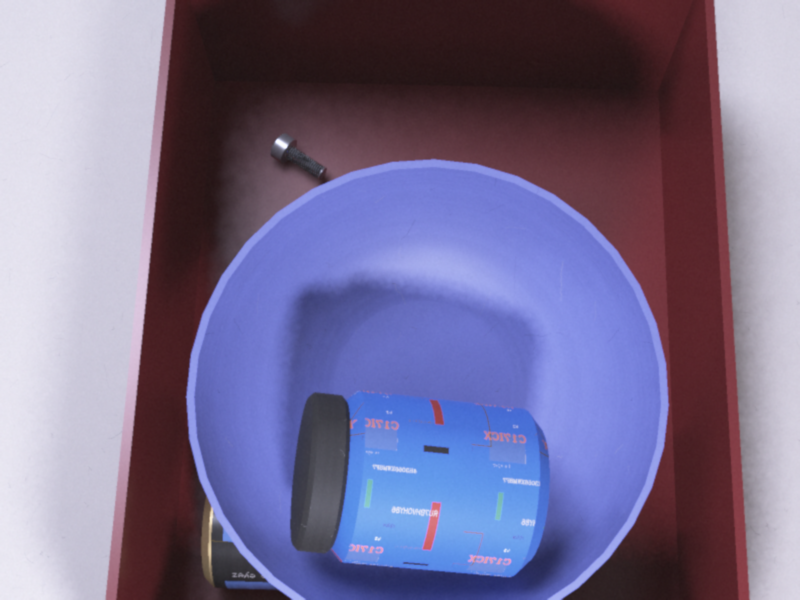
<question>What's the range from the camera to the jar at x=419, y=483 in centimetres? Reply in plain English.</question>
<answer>As far as I can tell, the jar at x=419, y=483 is 48.7 centimeters from the camera.</answer>
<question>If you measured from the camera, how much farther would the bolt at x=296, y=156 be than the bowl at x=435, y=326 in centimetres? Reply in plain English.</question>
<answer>With the bowl at x=435, y=326 set to zero depth, the bolt at x=296, y=156 sits at 13.0 centimeters.</answer>
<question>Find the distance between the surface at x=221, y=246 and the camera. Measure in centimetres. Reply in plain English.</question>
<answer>The estimated depth of the surface at x=221, y=246 from the camera is 68.8 centimeters.</answer>
